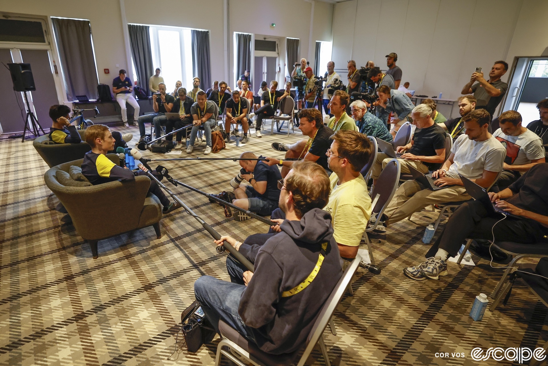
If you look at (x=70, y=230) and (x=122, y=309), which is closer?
(x=122, y=309)

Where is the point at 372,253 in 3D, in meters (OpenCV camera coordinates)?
(0.83, 0.60, 2.45)

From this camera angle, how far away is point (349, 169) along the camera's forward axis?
176cm

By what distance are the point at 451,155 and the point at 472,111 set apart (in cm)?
59

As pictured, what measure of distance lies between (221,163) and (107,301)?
11.1 feet

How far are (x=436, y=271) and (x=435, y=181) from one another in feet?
2.74

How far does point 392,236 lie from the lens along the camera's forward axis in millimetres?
2986

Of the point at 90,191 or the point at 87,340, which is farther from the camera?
the point at 90,191

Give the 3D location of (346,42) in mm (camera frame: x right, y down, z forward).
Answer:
(2850, -5483, 11352)

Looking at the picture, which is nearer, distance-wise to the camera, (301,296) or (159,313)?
(301,296)

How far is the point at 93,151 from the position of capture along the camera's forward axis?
2516mm

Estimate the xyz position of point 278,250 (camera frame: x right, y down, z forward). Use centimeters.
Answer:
(2, 25, 107)

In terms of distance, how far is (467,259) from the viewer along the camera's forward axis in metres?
2.57

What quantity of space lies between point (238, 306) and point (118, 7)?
28.8 feet

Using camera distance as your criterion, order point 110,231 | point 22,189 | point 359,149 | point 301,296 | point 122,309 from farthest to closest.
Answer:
point 22,189, point 110,231, point 122,309, point 359,149, point 301,296

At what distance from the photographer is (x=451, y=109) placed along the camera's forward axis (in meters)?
8.64

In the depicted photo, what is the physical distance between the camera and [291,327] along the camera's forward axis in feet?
3.57

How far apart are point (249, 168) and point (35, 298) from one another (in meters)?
1.99

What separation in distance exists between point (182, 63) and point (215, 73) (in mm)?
1040

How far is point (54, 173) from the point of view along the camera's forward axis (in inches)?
99.1

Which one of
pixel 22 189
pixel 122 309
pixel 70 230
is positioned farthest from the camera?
pixel 22 189

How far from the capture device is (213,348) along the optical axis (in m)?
1.75

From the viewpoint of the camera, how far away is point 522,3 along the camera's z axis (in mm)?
6980
